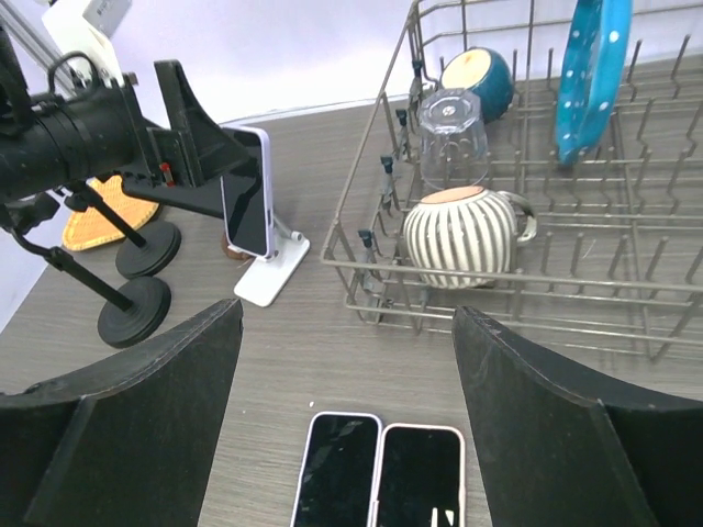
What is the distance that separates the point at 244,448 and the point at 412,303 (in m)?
0.24

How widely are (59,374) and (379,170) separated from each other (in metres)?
0.53

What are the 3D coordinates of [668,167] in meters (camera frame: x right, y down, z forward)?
(0.354, -0.107, 0.478)

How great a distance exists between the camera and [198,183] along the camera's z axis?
363 mm

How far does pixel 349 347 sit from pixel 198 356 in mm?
375

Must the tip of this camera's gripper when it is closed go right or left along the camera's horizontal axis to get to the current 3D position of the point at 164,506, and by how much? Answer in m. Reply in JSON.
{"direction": "left", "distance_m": 0.038}

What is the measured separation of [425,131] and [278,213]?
10.53 inches

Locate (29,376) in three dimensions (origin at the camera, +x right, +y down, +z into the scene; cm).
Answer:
(-46.6, 16.3, 61.2)

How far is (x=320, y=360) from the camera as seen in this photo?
478mm

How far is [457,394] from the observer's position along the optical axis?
1.348ft

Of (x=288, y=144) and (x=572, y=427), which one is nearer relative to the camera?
(x=572, y=427)

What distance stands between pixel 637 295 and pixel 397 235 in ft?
0.86

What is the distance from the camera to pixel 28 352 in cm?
64.1

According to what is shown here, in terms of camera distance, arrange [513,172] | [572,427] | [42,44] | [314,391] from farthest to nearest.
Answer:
[42,44], [513,172], [314,391], [572,427]

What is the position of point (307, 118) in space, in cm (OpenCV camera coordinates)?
(-8.3, -26.0, 76.9)

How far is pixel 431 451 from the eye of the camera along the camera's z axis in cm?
37.7

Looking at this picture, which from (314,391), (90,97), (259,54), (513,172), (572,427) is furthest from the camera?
(259,54)

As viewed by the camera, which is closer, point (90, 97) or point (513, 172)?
point (90, 97)

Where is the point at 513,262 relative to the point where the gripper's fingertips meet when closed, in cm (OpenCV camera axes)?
(14.6, -1.8, 23.4)

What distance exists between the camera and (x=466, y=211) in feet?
1.18

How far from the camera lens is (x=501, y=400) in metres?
0.10

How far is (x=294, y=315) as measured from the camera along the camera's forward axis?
1.721 feet

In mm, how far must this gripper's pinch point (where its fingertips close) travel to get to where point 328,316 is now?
362

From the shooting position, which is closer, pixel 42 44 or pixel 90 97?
pixel 90 97

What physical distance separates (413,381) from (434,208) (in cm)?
17.6

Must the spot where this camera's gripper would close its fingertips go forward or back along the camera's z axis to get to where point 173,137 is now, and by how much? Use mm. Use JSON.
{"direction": "forward", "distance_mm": 196}

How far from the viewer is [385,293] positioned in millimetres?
451
